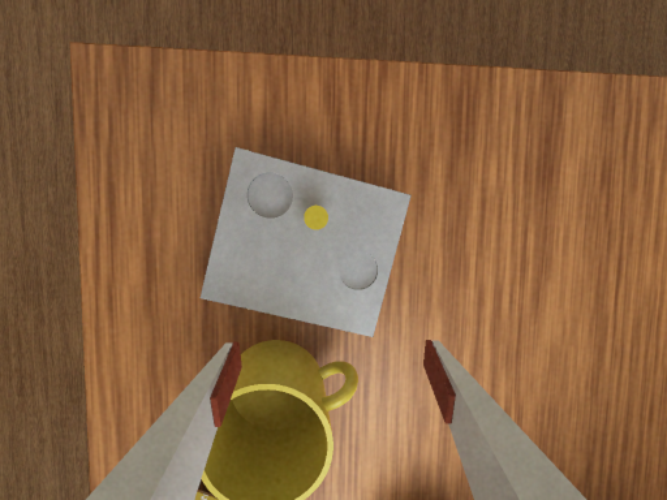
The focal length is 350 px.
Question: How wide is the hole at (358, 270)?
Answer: 3.3 cm.

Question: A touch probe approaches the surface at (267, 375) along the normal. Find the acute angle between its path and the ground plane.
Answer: 1°.

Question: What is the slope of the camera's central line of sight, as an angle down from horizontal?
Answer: 83°.

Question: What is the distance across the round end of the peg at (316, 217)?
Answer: 1.9 cm.

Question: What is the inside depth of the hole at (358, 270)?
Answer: 0.4 cm.

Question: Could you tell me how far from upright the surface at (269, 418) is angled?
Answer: 90°.

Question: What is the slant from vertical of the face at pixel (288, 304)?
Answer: 90°.

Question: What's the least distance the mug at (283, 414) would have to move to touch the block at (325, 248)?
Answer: 2.5 cm.

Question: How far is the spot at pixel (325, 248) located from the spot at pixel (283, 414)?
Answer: 16.6 cm.

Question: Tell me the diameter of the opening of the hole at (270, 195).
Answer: 3.6 cm.

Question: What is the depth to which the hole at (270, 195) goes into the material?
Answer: 0.5 cm.

